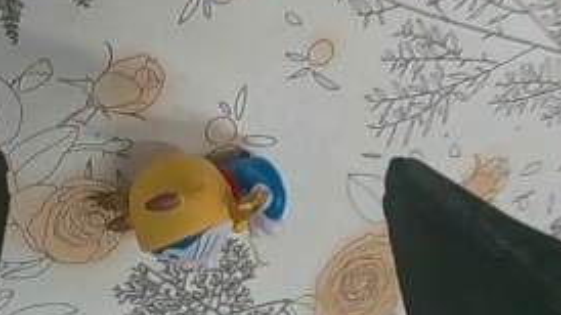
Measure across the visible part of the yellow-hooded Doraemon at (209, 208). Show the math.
Actual size ≈ 4.5 cm
Endpoints: (121, 211), (285, 206)
Size in pixels = sqrt((285 - 121)^2 + (211 - 206)^2) = 164 px
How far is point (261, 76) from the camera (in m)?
0.225
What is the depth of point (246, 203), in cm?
19.8
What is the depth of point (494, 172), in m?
0.278
